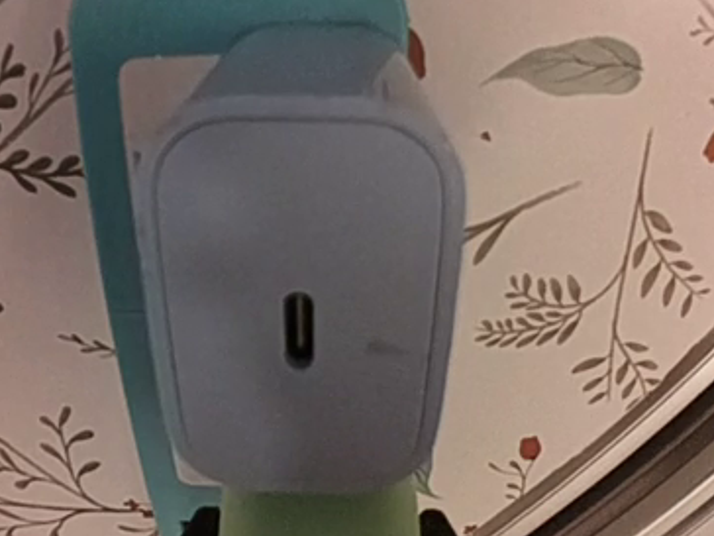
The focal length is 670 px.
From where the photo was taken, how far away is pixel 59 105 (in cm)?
12.0

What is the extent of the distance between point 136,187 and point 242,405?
23mm

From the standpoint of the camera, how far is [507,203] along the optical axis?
132mm

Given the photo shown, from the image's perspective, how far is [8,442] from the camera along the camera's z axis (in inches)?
6.45

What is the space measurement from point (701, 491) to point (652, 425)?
0.095ft

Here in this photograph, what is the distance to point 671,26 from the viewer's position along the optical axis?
0.115 m

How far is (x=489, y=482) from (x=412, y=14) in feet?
0.393

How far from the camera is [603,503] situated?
0.194 m

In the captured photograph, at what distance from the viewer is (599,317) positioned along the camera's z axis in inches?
5.75

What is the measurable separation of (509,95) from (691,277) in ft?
0.209

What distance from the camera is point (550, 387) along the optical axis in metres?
0.155

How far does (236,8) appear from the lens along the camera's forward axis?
8.4 centimetres

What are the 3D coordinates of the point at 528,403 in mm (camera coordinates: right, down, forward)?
(42, 33, 158)

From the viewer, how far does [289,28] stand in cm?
8.0

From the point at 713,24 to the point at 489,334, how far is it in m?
0.082

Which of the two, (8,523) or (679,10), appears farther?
(8,523)

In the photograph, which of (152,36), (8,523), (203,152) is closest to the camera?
(203,152)

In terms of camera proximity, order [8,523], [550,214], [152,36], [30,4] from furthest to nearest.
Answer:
[8,523], [550,214], [30,4], [152,36]

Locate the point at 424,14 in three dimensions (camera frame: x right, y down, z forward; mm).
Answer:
(13, -45, 114)

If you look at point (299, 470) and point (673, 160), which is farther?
point (673, 160)

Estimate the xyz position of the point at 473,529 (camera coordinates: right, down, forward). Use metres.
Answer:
(0.034, 0.075, 0.181)

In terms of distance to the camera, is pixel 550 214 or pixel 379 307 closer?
pixel 379 307

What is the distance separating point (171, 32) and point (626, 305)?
113mm
